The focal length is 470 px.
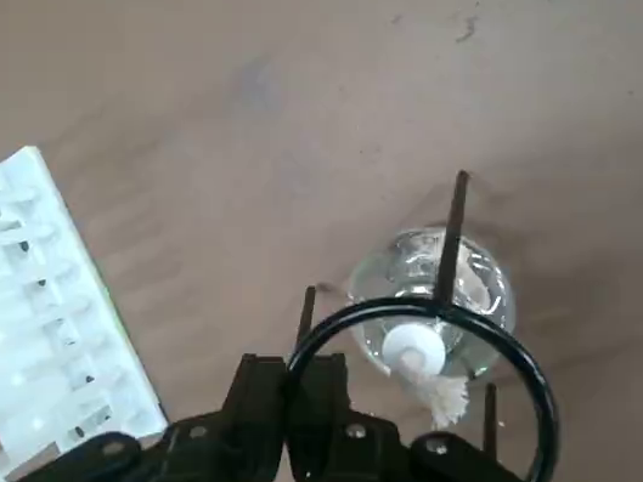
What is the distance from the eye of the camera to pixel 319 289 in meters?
0.281

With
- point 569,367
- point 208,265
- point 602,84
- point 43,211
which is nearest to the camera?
point 602,84

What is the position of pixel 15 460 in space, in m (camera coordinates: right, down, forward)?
(-0.178, 0.128, 0.274)

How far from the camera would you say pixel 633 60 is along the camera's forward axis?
21.3 centimetres

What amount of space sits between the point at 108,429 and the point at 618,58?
0.388 m

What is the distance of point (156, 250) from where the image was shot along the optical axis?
31.0 cm

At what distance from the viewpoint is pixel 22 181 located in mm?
327

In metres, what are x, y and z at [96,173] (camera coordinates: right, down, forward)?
(-0.150, -0.046, 0.313)

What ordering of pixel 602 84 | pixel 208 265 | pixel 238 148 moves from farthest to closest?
pixel 208 265 → pixel 238 148 → pixel 602 84

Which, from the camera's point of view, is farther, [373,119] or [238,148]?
[238,148]

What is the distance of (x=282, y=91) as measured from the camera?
265mm

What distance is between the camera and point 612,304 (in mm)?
235

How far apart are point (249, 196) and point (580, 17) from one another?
19.4 centimetres

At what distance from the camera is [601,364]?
24.2cm

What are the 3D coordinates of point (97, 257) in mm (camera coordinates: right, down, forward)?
(-156, 12, 327)

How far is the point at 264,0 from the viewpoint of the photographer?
258mm

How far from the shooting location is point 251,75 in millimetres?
269

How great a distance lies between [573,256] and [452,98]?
10.1 centimetres

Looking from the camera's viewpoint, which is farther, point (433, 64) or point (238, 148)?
point (238, 148)

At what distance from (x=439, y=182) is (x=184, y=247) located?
0.164 meters

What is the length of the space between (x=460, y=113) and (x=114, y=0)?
22.0cm

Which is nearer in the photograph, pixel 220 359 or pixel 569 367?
pixel 569 367

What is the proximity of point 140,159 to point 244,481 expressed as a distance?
24.0cm
